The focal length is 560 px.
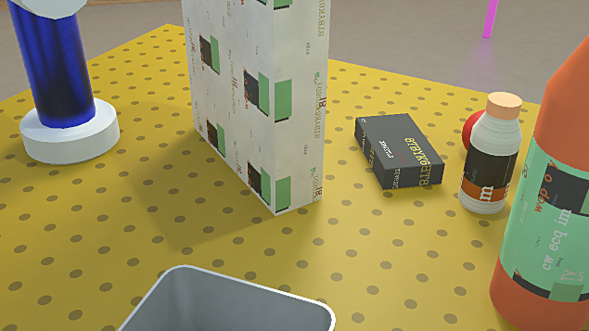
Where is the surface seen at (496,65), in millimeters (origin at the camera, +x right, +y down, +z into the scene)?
(1001, -496, 2709)

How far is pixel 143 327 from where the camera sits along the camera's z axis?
1.130 feet

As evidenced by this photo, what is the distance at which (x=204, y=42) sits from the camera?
0.56 meters

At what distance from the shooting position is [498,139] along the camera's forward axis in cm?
49.6

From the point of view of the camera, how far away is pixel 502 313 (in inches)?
17.11

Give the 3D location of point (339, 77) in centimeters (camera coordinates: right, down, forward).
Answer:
(6.4, -12.7, 79.7)

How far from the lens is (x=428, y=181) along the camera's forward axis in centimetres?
57.6

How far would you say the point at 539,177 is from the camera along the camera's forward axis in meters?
0.36

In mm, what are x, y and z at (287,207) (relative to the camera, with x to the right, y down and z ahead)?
(-7, 40, 536)

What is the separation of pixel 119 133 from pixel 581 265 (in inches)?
19.37

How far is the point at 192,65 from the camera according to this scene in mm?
614

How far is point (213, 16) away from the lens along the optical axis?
52.3cm

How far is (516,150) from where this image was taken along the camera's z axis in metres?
0.51
